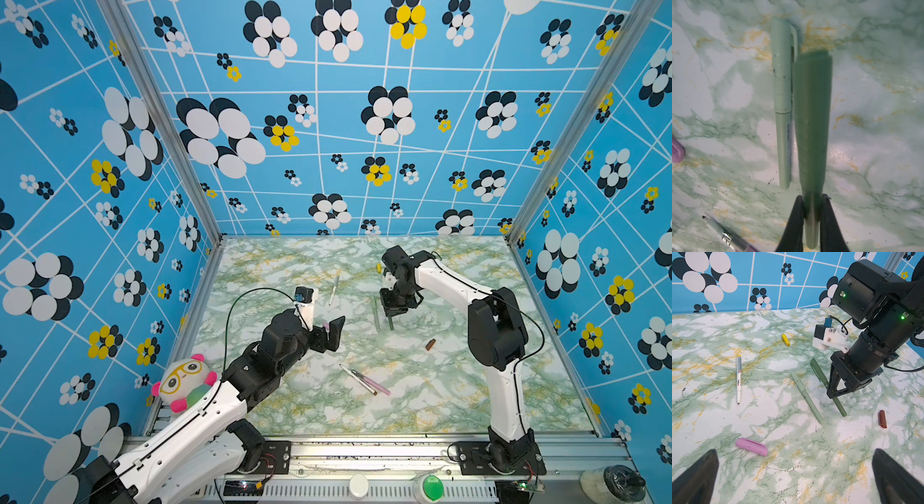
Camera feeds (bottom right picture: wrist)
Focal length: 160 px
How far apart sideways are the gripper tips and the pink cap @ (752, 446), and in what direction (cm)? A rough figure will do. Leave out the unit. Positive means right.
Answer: -7
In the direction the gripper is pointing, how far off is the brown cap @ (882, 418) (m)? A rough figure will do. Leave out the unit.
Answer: 0.22
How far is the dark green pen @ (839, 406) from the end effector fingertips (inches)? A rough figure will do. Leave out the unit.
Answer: 11
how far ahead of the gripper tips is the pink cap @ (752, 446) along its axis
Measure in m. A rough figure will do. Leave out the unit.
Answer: 0.13
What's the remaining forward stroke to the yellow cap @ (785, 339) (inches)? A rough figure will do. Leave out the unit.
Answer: 16
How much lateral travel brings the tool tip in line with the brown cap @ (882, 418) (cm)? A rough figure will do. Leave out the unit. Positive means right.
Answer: +22
